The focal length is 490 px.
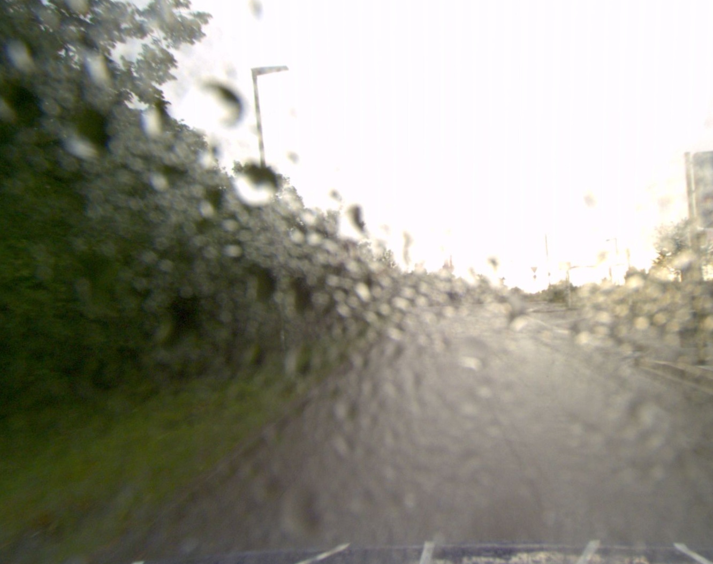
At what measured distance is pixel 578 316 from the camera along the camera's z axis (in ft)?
63.3

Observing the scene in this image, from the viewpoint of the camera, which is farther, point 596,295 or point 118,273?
point 596,295

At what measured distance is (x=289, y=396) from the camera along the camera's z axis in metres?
7.39

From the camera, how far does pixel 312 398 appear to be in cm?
760

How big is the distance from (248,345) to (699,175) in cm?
880

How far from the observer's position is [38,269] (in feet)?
22.2

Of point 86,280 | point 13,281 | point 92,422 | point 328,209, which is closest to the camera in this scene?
point 13,281

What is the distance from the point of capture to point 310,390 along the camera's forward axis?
8.08 m

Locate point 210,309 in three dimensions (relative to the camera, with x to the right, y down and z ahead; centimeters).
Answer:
(-255, 52, 937)

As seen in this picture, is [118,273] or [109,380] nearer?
[118,273]

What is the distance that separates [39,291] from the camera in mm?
6061

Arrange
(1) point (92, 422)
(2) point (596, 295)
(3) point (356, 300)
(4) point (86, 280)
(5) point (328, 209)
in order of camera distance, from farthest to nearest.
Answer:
(2) point (596, 295) → (5) point (328, 209) → (3) point (356, 300) → (1) point (92, 422) → (4) point (86, 280)

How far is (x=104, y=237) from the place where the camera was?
798 centimetres

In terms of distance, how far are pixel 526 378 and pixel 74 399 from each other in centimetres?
719

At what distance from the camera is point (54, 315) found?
637 cm

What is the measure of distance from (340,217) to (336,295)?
53.8 ft

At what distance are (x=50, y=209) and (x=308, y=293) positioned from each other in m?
6.60

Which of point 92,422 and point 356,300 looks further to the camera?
point 356,300

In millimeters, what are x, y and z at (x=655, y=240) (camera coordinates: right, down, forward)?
(28793, -4022, 42963)

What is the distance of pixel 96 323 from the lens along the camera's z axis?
20.7 feet

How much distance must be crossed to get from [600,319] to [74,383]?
626 inches

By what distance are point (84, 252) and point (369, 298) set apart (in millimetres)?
13131

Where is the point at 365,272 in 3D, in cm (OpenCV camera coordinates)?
(52, -37, 1979)
